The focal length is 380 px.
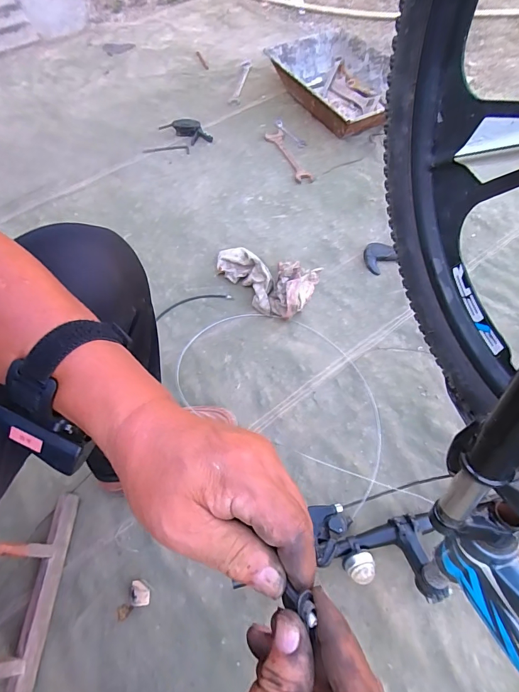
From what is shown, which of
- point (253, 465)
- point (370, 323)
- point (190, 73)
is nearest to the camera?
point (253, 465)

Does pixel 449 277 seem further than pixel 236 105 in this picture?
No

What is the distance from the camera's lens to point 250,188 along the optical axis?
3.449ft

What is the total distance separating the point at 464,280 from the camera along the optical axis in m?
0.36

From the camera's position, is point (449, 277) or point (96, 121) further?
point (96, 121)

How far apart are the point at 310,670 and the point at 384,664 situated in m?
0.52

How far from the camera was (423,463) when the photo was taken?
2.273ft

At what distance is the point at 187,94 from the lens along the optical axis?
1305 mm

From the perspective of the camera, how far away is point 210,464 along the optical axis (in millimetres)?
198

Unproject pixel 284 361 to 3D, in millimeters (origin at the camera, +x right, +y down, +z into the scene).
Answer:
(52, 33, 802)

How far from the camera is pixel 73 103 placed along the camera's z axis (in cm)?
132.3

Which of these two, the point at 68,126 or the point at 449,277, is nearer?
the point at 449,277

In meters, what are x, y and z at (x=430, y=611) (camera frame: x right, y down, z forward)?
(0.264, 0.411, 0.586)

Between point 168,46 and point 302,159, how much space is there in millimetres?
881

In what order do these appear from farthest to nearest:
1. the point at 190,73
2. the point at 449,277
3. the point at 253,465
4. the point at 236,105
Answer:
the point at 190,73 → the point at 236,105 → the point at 449,277 → the point at 253,465

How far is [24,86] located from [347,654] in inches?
73.65

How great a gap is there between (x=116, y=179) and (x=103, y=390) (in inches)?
41.59

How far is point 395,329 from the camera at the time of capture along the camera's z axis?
0.81 metres

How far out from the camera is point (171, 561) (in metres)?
0.63

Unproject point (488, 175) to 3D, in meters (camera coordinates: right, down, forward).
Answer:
(0.181, -0.135, 0.301)

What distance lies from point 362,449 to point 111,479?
1.460 ft

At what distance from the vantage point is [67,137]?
1227 mm

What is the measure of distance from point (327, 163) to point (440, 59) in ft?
2.62
